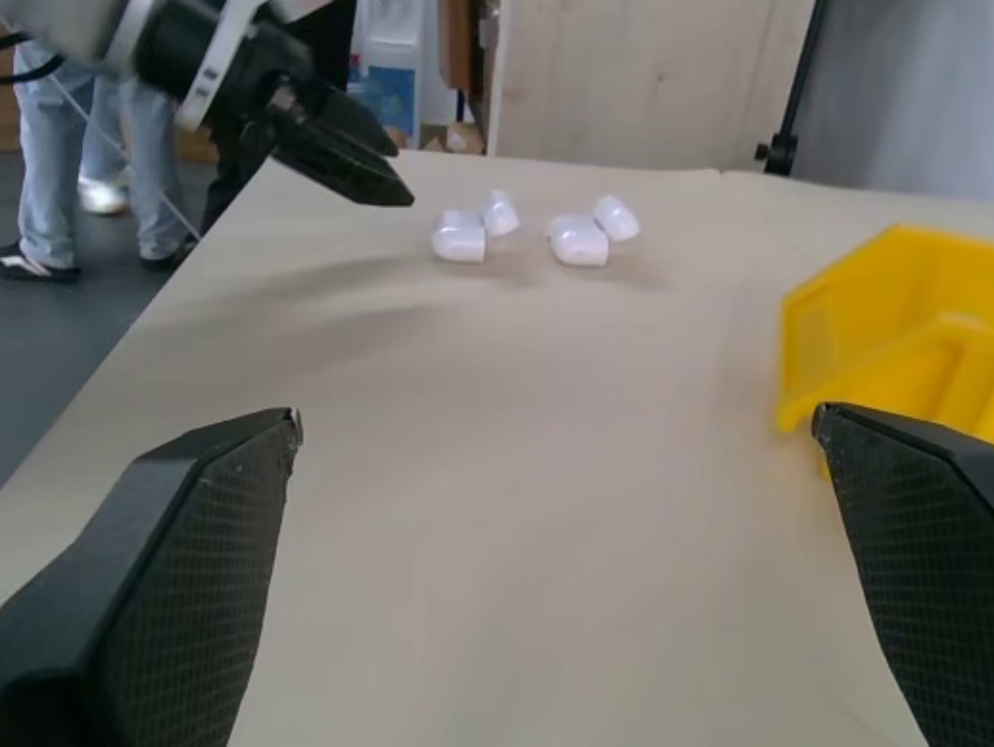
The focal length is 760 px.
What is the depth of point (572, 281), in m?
0.456
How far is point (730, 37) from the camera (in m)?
1.013
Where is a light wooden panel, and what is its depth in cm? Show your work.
Location: (659, 45)
Opposite edges: (496, 44), (801, 51)
Size in pixels = sqrt((801 - 496)^2 + (51 - 44)^2) = 305 px
True size ≈ 41.1 cm
Distance = focal length * true size / size in pixels = 760 * 41.1 / 305 = 102.4 cm
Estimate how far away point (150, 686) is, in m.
0.062
